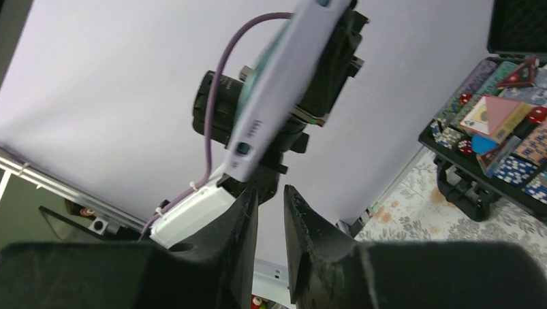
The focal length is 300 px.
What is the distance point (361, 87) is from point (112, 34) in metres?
0.599

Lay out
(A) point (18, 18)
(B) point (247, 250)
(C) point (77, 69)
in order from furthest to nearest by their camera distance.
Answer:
(A) point (18, 18)
(C) point (77, 69)
(B) point (247, 250)

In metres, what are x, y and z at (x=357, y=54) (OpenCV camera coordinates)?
(0.201, -0.237, 0.699)

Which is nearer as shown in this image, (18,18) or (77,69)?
(77,69)

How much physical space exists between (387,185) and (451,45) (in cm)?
37.2

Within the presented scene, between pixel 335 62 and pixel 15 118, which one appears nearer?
pixel 335 62

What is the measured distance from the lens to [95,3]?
644mm

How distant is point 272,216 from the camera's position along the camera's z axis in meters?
0.842

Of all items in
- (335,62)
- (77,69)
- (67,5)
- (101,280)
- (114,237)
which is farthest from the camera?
(114,237)

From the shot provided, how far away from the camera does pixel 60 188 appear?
77.0 centimetres

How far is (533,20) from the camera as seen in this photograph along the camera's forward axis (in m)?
0.502

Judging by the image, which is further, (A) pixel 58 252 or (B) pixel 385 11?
(B) pixel 385 11

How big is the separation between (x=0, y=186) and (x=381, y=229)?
3.140 m

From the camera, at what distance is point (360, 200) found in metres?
0.835

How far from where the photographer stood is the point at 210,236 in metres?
0.083

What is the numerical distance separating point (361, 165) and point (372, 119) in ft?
0.423

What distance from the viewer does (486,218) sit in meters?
0.464

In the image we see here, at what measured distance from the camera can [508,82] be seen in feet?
1.593

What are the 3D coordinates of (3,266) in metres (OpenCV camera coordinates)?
(-0.030, 0.012, 0.032)

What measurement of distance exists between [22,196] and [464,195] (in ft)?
10.473

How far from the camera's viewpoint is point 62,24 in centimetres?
65.6

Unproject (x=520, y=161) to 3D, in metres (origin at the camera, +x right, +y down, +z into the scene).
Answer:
(0.336, 0.010, 0.398)

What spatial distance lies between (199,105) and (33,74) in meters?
0.646
